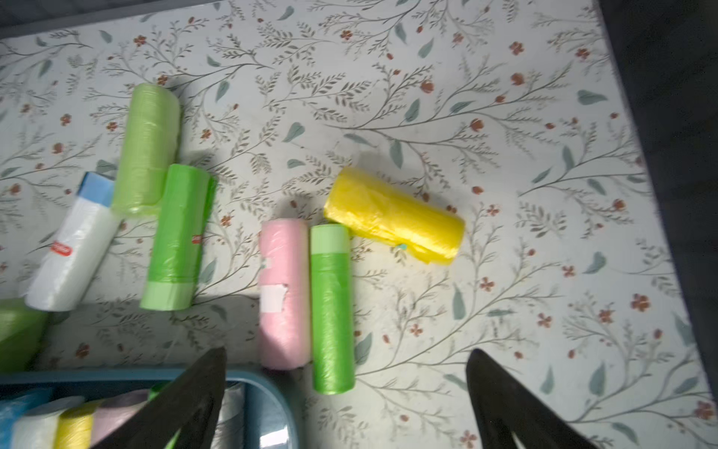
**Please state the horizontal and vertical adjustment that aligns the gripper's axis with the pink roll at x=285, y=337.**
left: 0.059 m and down: 0.104 m

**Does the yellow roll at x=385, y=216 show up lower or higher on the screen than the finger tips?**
higher

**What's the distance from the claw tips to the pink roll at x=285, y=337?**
0.155 m

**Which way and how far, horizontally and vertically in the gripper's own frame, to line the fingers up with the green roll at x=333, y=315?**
left: 0.016 m and down: 0.093 m

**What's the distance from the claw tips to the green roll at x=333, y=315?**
0.148 m

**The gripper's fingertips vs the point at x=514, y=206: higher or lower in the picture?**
lower

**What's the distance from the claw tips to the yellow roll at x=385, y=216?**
0.162 m

